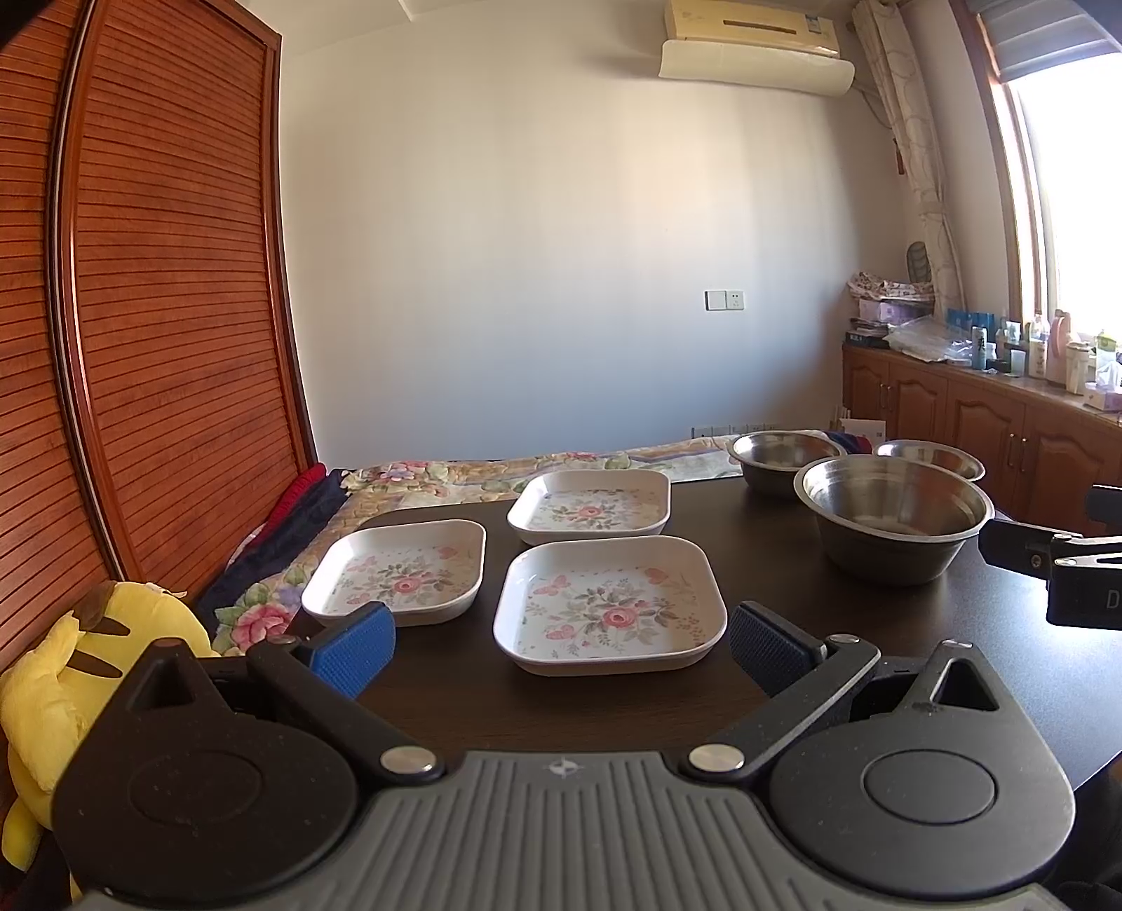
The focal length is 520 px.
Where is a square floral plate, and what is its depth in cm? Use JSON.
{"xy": [625, 605], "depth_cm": 36.7}
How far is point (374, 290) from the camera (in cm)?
206.3
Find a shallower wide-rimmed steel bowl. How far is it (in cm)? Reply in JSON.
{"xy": [975, 466], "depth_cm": 43.6}
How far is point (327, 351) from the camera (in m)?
2.146
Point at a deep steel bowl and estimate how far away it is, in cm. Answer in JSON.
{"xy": [886, 495], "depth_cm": 41.8}
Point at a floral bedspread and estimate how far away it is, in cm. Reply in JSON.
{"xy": [263, 612], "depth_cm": 74.1}
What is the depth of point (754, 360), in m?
2.186
